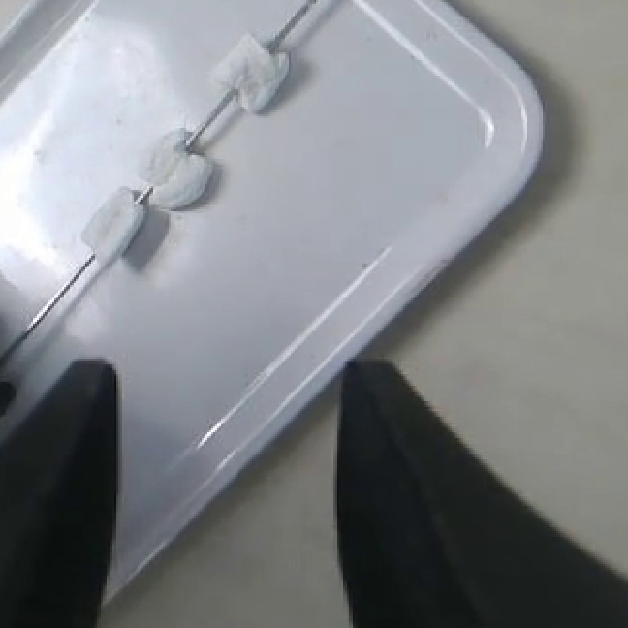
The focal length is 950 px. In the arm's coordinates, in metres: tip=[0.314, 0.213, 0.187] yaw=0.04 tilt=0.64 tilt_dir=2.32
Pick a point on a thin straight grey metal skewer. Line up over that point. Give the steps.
Thin straight grey metal skewer: at (297, 20)
Going straight down, the gripper lands at: (500, 349)
Gap right in the image ~ -0.069 m
Gap up in the image ~ 0.113 m
Image right, in the arm's axes = (cos(yaw), sin(yaw)) = (cos(0.04), sin(0.04)) = (0.999, 0.040)
Image up, in the arm's axes = (-sin(yaw), cos(yaw)) = (-0.040, 0.999)
Move = gap right * image right + gap up * image up = -0.069 * (0.999, 0.040) + 0.113 * (-0.040, 0.999) = (-0.073, 0.110) m
New position = tip + move = (0.314, 0.213) + (-0.073, 0.110) = (0.241, 0.323) m
Length of the move = sqrt((-0.073)**2 + 0.110**2) = 0.132 m
Lined up before the move (within 0.02 m)? 0.132 >= 0.02, so no
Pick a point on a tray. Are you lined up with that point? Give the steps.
Tray: at (400, 136)
Going straight down, the gripper lands at: (500, 349)
Gap right in the image ~ -0.031 m
Gap up in the image ~ 0.068 m
Image right, in the arm's axes = (cos(yaw), sin(yaw)) = (cos(0.04), sin(0.04)) = (0.999, 0.040)
Image up, in the arm's axes = (-sin(yaw), cos(yaw)) = (-0.040, 0.999)
Move = gap right * image right + gap up * image up = -0.031 * (0.999, 0.040) + 0.068 * (-0.040, 0.999) = (-0.034, 0.067) m
New position = tip + move = (0.314, 0.213) + (-0.034, 0.067) = (0.280, 0.280) m
Length of the move = sqrt((-0.034)**2 + 0.067**2) = 0.075 m
Lined up (within 0.02 m)? 0.075 >= 0.02, so no
